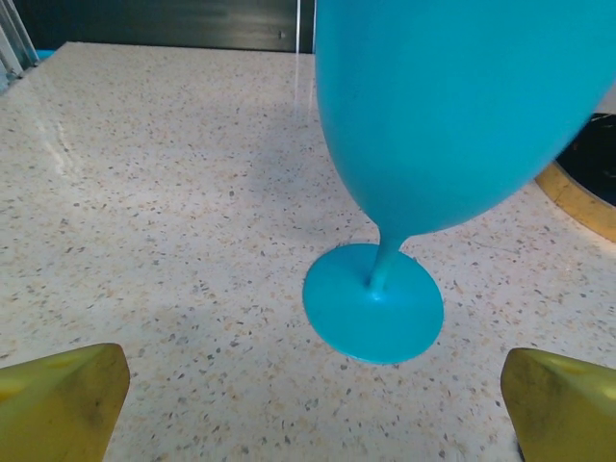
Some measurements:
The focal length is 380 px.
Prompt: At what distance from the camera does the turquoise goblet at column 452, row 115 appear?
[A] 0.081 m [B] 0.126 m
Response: [A]

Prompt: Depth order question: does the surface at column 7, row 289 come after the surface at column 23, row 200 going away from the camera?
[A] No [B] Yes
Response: [A]

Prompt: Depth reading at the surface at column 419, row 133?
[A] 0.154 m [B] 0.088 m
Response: [B]

